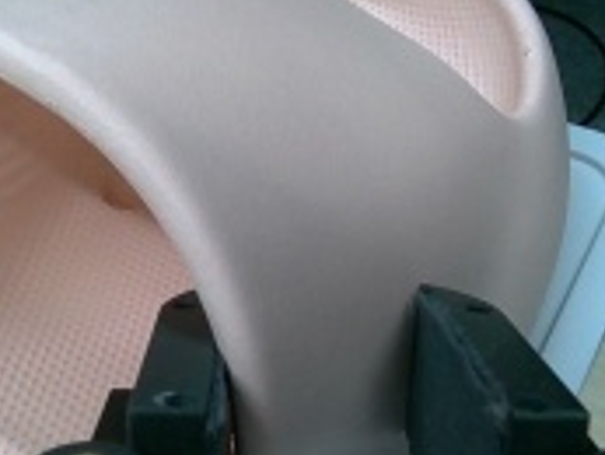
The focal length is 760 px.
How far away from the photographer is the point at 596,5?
1.73 m

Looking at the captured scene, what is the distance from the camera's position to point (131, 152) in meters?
0.07

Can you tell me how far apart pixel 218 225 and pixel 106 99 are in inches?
0.65

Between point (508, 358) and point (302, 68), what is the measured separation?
4.3 centimetres

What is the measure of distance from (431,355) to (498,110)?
0.07m

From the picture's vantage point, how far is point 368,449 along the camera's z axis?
92 millimetres

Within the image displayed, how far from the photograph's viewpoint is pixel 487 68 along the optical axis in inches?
6.67

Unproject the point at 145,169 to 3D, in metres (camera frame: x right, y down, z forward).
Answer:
(-0.015, -0.006, 0.074)

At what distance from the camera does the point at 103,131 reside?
0.244 feet

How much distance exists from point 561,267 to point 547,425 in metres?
0.11

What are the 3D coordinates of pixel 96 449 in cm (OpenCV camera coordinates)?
(-1.9, 2.0, 6.7)

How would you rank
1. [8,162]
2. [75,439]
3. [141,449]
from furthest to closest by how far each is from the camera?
[8,162] > [75,439] > [141,449]

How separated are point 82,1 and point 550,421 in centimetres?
6.6

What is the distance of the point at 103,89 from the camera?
2.96 inches

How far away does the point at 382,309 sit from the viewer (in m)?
0.09

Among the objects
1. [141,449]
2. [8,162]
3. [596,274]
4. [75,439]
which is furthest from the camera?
[596,274]

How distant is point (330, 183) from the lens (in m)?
0.09

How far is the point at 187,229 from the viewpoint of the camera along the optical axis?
7.4cm

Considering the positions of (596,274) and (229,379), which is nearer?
(229,379)

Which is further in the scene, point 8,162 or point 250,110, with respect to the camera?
point 8,162

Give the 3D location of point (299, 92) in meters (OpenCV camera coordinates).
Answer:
(-0.001, -0.016, 0.093)

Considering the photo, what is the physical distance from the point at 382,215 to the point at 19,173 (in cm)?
7.9

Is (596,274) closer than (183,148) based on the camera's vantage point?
No
